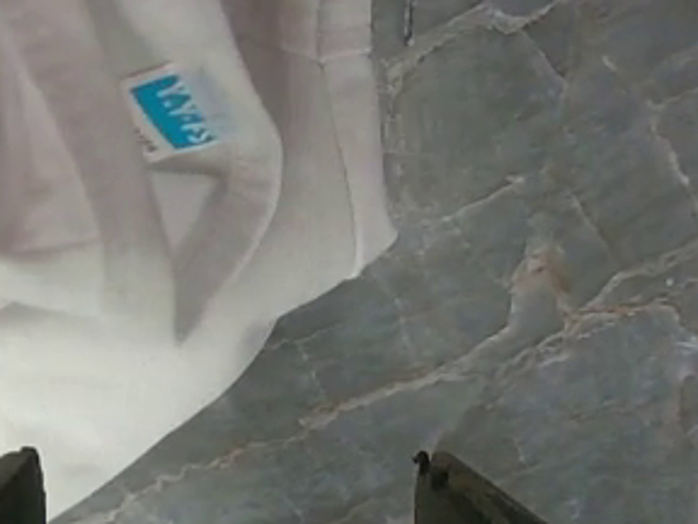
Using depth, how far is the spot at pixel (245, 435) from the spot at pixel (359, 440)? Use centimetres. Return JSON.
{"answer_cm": 3}
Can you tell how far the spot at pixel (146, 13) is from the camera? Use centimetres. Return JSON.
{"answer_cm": 16}
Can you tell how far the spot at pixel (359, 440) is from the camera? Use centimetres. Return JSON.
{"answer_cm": 25}
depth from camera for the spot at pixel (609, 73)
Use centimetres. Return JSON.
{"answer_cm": 22}
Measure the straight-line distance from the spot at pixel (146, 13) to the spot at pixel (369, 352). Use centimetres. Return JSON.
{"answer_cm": 11}
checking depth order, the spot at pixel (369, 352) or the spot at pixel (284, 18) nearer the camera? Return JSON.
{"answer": "spot at pixel (284, 18)"}
